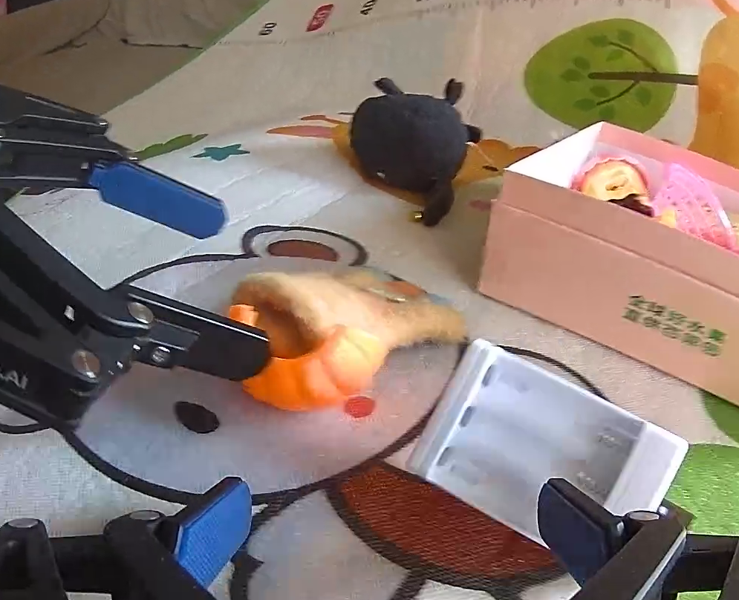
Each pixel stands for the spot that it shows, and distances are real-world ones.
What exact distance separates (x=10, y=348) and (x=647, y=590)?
0.12m

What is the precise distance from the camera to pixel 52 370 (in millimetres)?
101

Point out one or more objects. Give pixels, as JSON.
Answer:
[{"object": "white battery case", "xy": [541, 448]}]

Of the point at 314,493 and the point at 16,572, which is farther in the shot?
the point at 314,493

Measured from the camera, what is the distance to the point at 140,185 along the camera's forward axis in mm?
195

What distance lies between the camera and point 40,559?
6.6 centimetres

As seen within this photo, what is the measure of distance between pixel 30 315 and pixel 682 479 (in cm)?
21.8

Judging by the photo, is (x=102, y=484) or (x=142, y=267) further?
(x=142, y=267)

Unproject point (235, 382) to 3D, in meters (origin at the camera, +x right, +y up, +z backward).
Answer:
(-0.053, -0.032, -0.215)

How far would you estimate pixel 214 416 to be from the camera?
0.654 feet

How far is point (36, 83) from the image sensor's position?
52.71 inches

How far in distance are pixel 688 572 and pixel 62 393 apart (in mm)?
126

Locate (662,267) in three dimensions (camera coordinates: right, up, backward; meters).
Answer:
(0.125, 0.016, -0.214)

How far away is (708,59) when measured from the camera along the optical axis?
41.9 cm

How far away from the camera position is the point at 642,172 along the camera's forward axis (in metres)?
0.34

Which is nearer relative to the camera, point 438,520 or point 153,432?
point 438,520

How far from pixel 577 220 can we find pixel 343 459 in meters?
0.14

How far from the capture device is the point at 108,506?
0.520 feet
